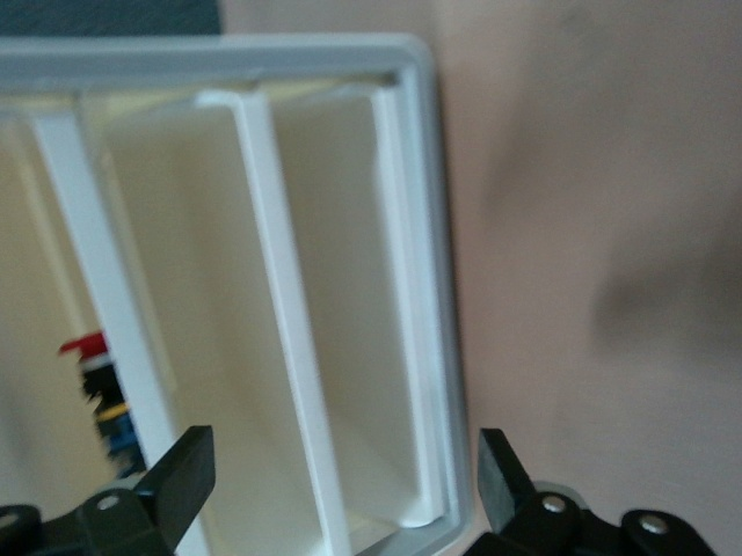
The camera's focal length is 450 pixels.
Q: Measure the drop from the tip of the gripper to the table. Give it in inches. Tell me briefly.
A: I'd estimate 3.7 in.
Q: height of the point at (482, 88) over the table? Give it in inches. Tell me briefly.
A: Its height is 0.0 in.
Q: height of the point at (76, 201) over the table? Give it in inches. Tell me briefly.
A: Its height is 6.3 in.
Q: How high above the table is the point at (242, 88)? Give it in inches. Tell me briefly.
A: It's 3.7 in up.
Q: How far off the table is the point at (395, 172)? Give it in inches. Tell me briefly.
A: Its height is 1.0 in.
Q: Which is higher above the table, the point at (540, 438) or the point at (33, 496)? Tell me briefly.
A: The point at (33, 496) is higher.
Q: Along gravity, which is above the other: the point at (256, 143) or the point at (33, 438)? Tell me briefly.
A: It's the point at (33, 438).
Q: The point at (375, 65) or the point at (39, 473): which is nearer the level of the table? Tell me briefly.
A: The point at (375, 65) is lower.
